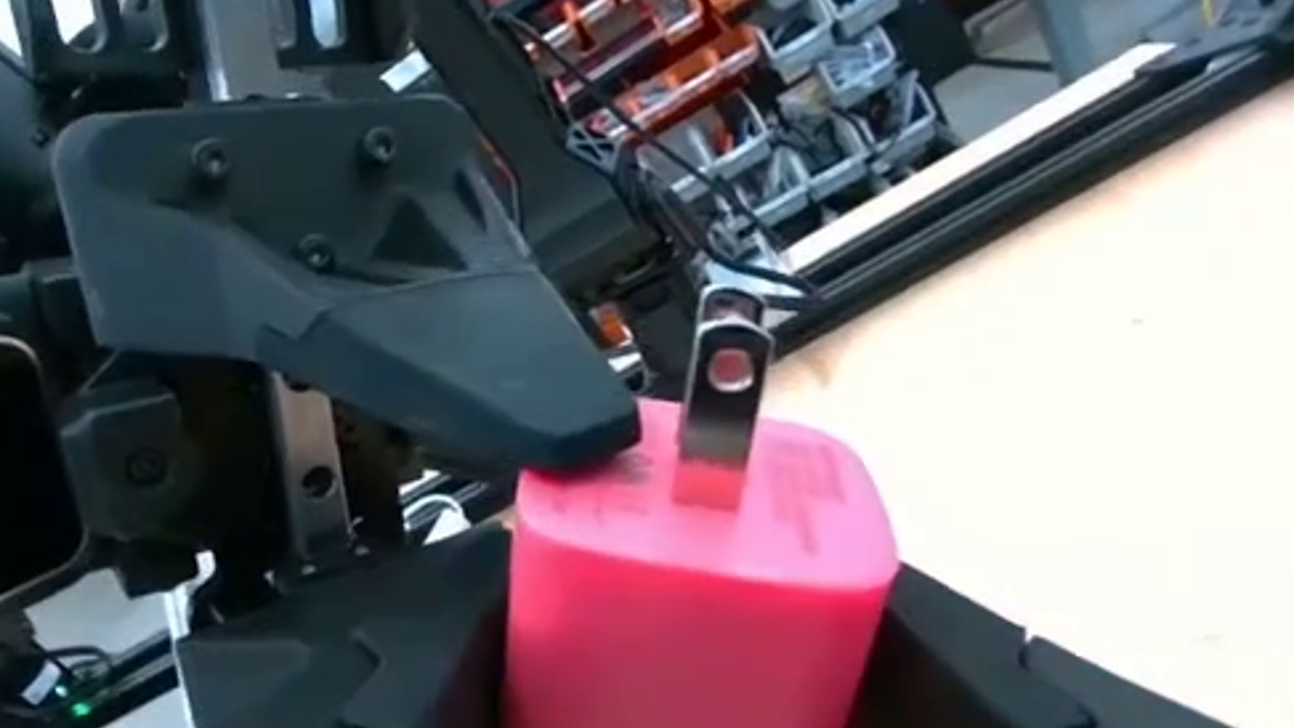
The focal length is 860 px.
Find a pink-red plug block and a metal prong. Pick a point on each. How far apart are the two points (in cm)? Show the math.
Pink-red plug block: pixel (692, 612), depth ≈ 7.3 cm
Metal prong: pixel (734, 344), depth ≈ 7.8 cm
Offset in the image plane ≈ 2.4 cm
Depth offset = 7.8 - 7.3 = 0.5 cm
Straight-line distance = √(offset in the image plane² + depth offset²) = √(2.4² + 0.5²) = 2.5 cm
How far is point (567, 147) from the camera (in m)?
0.474
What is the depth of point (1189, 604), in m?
0.242
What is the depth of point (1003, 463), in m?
0.335
